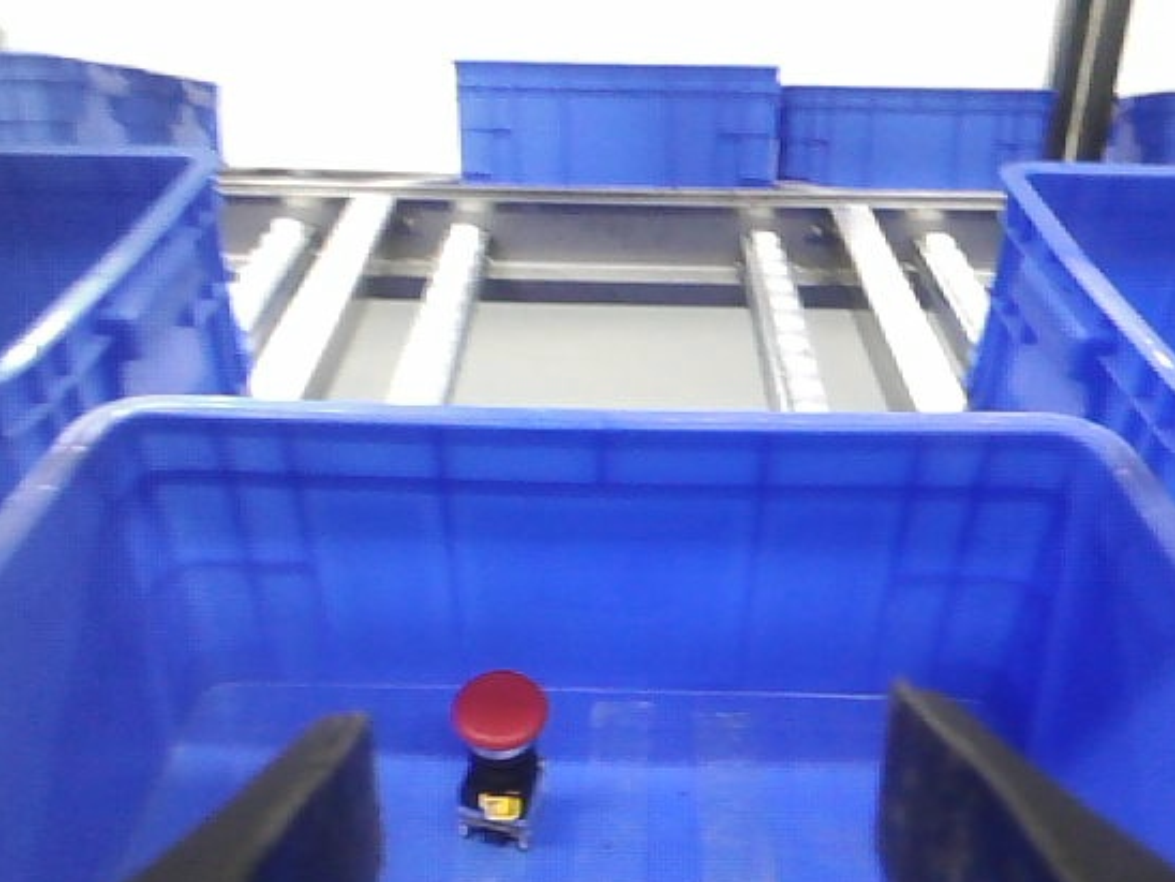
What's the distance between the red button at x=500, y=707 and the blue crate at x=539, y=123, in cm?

115cm

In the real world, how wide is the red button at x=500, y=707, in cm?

4cm

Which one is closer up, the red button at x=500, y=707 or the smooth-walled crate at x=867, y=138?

the red button

